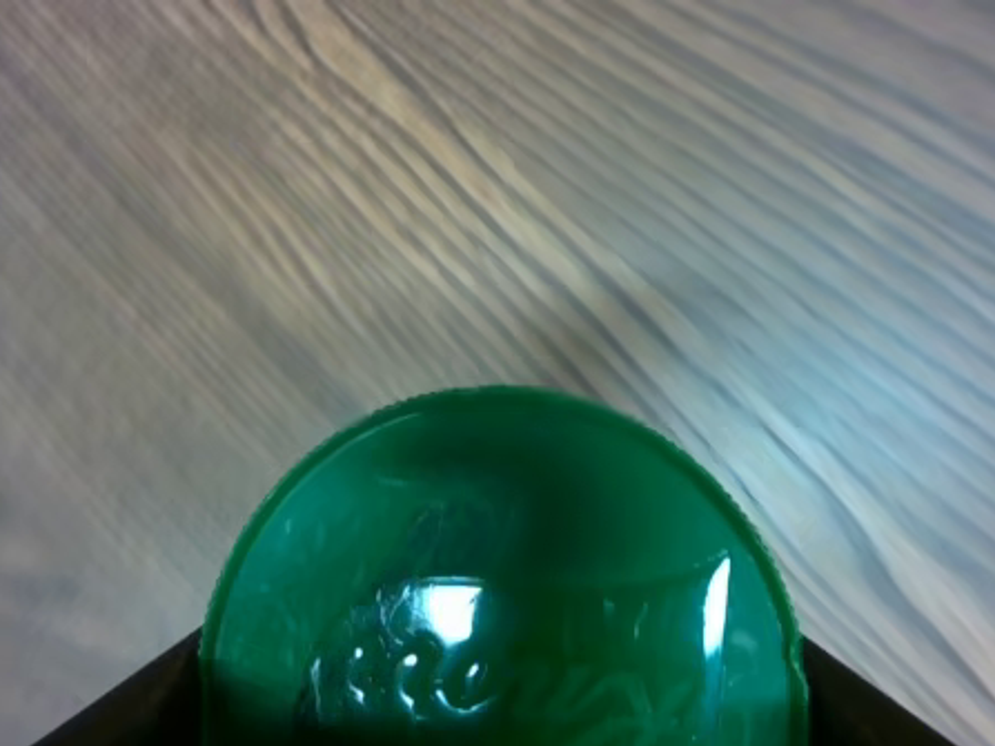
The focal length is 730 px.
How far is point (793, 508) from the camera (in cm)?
17.3
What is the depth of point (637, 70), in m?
0.183
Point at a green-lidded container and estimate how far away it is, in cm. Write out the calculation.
Position in the image: (501, 624)
Edges: (214, 594), (784, 594)
Size in the image = 784 − 214 = 570 px
Real size ≈ 6.0 cm
Depth = focal length × real size ÷ size in the image = 730 × 6.0 ÷ 570 = 7.7 cm
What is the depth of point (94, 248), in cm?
19.6
